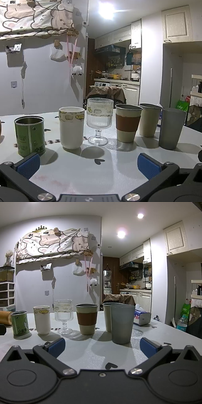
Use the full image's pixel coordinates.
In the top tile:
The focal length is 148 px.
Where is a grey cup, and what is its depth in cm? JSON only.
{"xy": [171, 128], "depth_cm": 35.1}
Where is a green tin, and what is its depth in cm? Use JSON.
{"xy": [30, 136], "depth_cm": 29.8}
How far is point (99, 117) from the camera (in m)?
0.371
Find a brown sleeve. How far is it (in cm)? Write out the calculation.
Pixel: (127, 125)
Edge pixels: (115, 122), (138, 124)
Size in pixels = √((138 - 115)² + (124 - 122)²) = 23 px
Real size ≈ 6.3 cm
Depth = focal length · real size / size in pixels = 148 · 6.3 / 23 = 40.5 cm
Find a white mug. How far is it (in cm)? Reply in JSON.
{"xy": [71, 127], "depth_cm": 33.8}
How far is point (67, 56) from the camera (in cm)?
121.4
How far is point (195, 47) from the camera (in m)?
1.243
